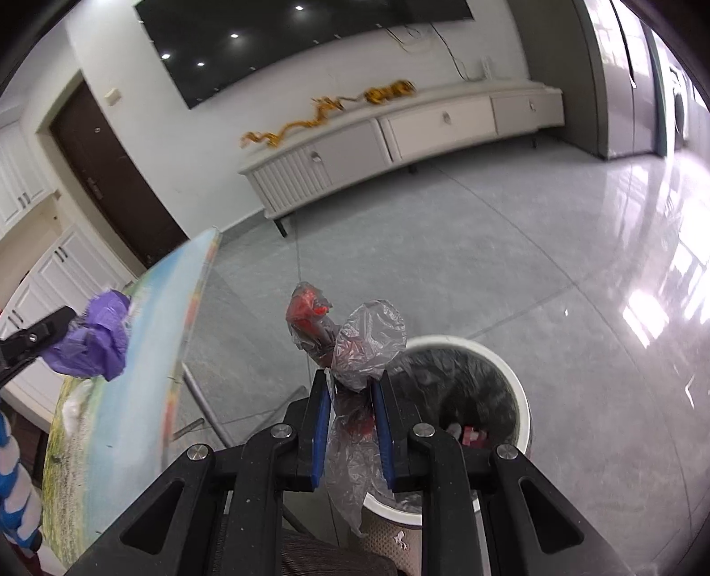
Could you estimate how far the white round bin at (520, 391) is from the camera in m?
0.269 m
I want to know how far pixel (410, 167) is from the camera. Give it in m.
1.371 m
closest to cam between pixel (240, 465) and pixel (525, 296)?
Pixel (240, 465)
